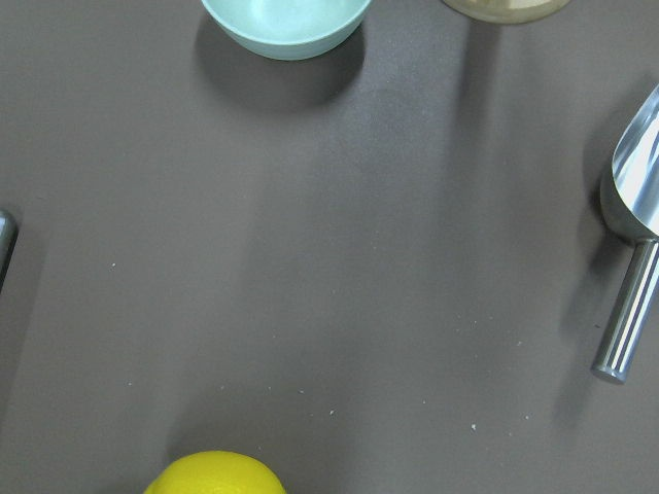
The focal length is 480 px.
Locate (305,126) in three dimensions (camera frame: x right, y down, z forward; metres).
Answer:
(-0.020, -0.093, 0.369)

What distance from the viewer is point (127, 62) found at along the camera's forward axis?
38.1 cm

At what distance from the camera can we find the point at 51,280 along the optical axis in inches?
13.76

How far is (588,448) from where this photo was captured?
1.058 feet

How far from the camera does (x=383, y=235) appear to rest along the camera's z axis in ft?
1.153

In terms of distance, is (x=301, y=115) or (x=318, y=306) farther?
(x=301, y=115)

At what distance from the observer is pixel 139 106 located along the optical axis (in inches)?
14.70

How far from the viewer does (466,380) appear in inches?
13.07

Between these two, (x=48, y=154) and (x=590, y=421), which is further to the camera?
(x=48, y=154)

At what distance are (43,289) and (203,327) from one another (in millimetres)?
122

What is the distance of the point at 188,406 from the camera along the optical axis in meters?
0.332

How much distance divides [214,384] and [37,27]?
0.323 m

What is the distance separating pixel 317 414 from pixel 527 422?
5.68 inches

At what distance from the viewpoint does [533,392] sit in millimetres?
330

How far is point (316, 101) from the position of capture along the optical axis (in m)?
0.372

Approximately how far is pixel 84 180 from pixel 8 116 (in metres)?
0.085

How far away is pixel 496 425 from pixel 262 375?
165 mm

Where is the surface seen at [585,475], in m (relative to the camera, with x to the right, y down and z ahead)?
(0.172, 0.155, 0.319)

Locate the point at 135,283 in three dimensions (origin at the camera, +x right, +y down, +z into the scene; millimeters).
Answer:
(-143, 28, 348)

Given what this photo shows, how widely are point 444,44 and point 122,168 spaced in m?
0.270

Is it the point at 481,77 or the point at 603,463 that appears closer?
the point at 603,463
